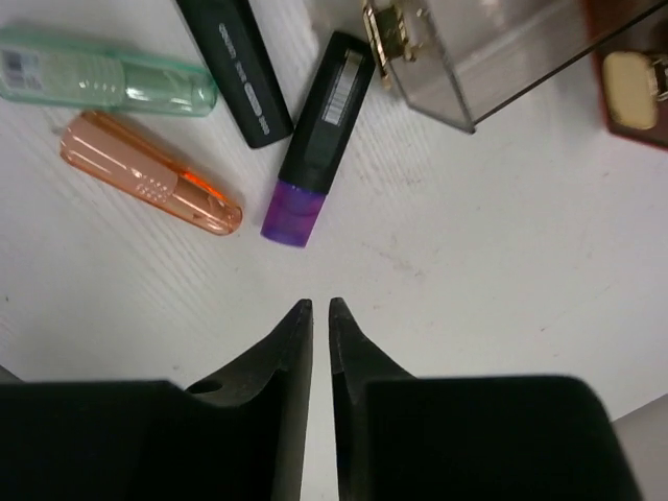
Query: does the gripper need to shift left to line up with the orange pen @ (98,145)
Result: Yep.
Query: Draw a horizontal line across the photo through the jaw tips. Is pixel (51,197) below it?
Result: Nope.
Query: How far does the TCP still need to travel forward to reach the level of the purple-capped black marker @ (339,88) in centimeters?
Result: 9.9 cm.
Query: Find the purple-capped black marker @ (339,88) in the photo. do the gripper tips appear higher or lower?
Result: Lower.
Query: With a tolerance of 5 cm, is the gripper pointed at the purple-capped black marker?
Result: Yep.
